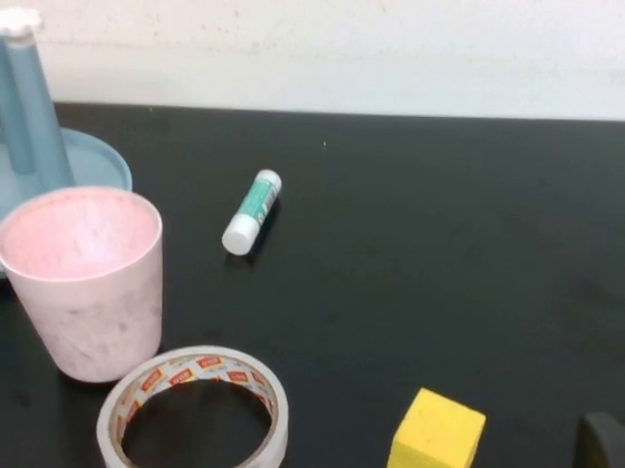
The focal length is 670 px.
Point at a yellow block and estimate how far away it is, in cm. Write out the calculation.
Pixel: (435, 442)
Edges: (397, 433), (470, 465)
Size in the image = √((470 - 397)² + (465 - 433)²) = 80 px
Actual size ≈ 3.5 cm
Distance from the camera = focal length × actual size / size in the image = 670 × 3.5 / 80 = 29.3 cm
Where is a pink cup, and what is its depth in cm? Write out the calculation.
Pixel: (80, 247)
Edges: (81, 187), (81, 379)
Size in the image = 379 - 187 = 192 px
Actual size ≈ 10.2 cm
Distance from the camera = focal length × actual size / size in the image = 670 × 10.2 / 192 = 35.6 cm
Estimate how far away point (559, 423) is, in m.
0.36
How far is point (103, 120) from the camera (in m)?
0.57
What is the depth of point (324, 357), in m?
0.39
